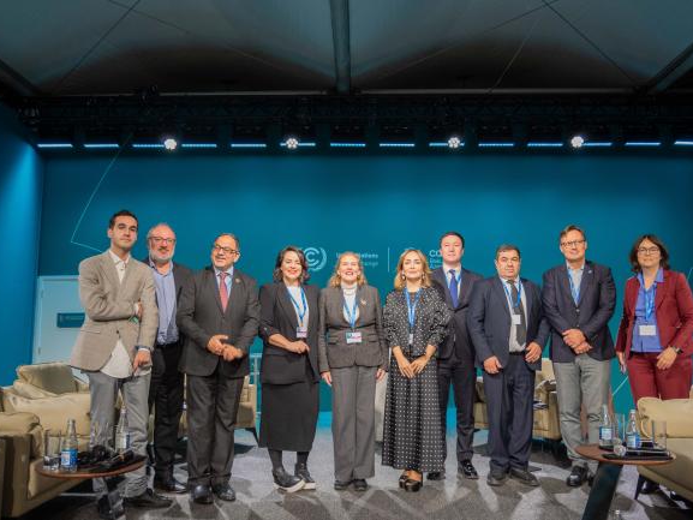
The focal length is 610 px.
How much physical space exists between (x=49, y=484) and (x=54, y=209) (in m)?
5.70

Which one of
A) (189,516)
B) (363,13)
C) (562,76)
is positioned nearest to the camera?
(189,516)

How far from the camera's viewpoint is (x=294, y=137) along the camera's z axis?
7.76 m

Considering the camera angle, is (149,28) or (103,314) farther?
(149,28)

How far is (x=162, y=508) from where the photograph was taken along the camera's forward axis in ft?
11.7

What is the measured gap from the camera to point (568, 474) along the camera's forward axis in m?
4.37

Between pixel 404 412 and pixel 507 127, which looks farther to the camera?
pixel 507 127

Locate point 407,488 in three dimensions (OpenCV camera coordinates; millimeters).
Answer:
(396, 1474, 3922)

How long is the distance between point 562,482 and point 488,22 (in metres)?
4.42

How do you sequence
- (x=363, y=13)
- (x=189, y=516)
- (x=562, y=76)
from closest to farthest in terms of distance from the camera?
(x=189, y=516), (x=363, y=13), (x=562, y=76)

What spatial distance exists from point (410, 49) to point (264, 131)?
2287 millimetres

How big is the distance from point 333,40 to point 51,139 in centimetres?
411

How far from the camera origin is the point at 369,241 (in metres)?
8.07

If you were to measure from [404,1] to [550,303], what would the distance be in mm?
3181

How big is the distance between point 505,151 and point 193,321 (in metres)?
5.65

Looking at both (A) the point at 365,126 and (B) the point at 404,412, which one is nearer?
(B) the point at 404,412

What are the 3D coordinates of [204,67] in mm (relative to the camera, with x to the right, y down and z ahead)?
(-1684, -2285, 7252)

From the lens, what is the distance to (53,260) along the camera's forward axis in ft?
26.5

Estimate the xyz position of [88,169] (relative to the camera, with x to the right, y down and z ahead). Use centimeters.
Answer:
(-348, -121, 825)

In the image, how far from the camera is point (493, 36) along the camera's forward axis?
646cm

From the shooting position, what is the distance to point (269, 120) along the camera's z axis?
7.64 metres

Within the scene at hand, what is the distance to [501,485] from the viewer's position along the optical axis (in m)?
4.01

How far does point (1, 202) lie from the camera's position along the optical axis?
23.5 feet
